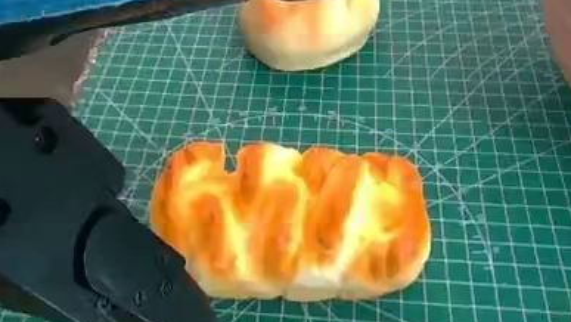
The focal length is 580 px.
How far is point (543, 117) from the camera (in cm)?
30.0
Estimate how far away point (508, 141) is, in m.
0.29
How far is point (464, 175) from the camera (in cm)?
27.9
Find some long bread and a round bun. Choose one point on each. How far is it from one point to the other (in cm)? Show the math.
Long bread: pixel (288, 219), depth ≈ 22.0 cm
Round bun: pixel (310, 25), depth ≈ 30.6 cm
Offset in the image plane ≈ 8.3 cm
Depth offset = 30.6 - 22.0 = 8.6 cm
Straight-line distance = √(offset in the image plane² + depth offset²) = √(8.3² + 8.6²) = 12.0 cm
